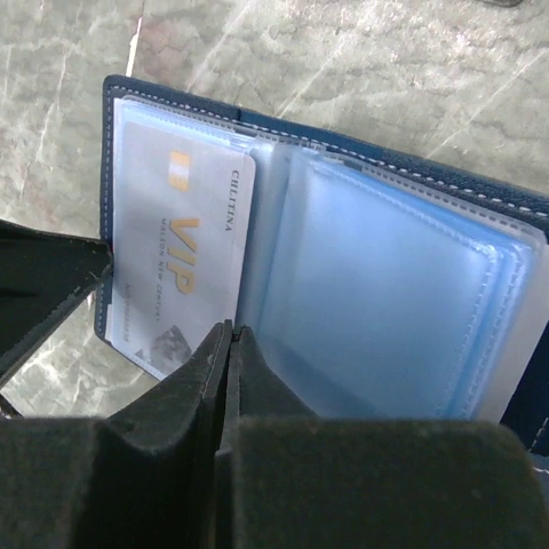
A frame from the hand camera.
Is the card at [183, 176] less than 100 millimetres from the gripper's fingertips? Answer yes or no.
yes
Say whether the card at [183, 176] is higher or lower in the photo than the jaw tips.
higher
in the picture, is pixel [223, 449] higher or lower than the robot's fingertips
lower
